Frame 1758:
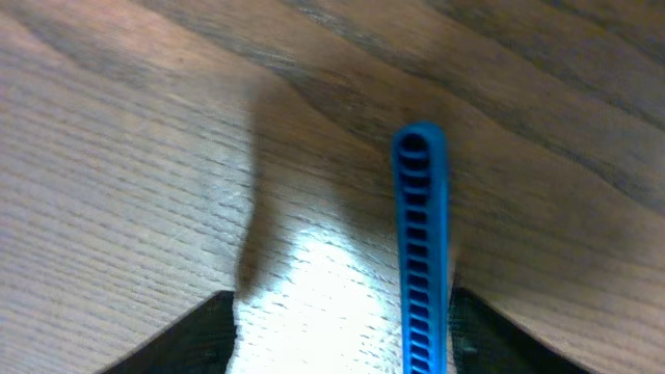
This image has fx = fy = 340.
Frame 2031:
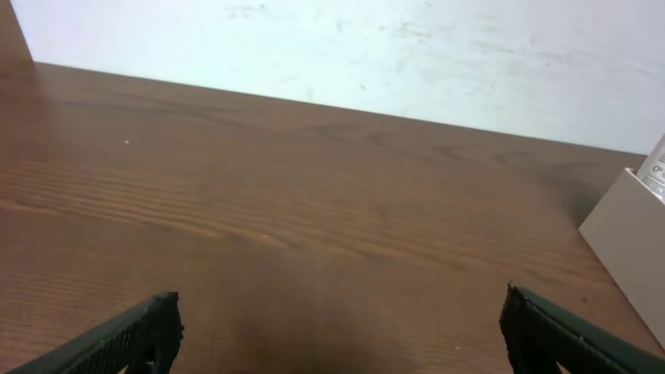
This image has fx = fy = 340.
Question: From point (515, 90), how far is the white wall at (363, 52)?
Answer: 26.4cm.

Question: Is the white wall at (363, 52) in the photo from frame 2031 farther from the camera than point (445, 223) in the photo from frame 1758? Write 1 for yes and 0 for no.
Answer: 1

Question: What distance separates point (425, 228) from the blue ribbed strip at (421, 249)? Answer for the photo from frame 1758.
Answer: 0.8cm.

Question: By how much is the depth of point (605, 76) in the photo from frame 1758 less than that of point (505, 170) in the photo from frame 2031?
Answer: 42.6cm.

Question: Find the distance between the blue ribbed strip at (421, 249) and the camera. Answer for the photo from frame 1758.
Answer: 8.8cm.

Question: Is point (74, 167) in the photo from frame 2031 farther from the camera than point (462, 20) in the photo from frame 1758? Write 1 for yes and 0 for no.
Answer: 1

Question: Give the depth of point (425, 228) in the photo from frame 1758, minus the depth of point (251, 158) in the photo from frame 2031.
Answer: -35.1cm.

